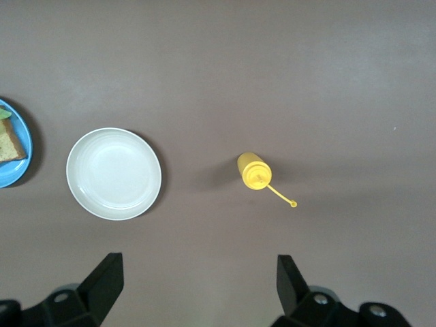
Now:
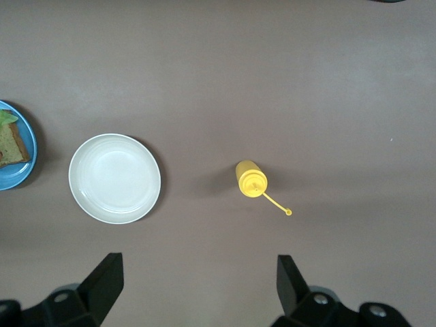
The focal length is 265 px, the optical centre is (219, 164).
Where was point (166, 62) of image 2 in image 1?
[164, 53]
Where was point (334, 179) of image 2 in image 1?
[337, 170]
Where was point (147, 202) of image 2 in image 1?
[148, 197]
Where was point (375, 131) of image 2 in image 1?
[378, 119]
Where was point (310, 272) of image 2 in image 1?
[315, 264]
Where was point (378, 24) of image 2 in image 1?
[381, 10]
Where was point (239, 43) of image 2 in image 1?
[239, 31]
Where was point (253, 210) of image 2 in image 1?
[255, 203]
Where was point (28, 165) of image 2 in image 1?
[23, 162]
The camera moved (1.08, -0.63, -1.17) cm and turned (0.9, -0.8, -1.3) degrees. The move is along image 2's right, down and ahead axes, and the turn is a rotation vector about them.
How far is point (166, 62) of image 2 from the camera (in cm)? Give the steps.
In image 1: (164, 53)
Lens distortion: small
Corrected for the turn = (164, 53) rotated by (-0.9, 0.8, 1.3) degrees = (171, 57)
Disparity in x = 171 - 166 = 5 px, too small to triangulate
Depth by eye ≈ 54.3 cm
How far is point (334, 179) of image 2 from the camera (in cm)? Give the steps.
In image 1: (337, 170)
Lens distortion: small
Corrected for the turn = (337, 170) rotated by (-0.9, 0.8, 1.3) degrees = (341, 177)
Disparity in x = 341 - 334 = 7 px, too small to triangulate
Depth by eye ≈ 57.4 cm
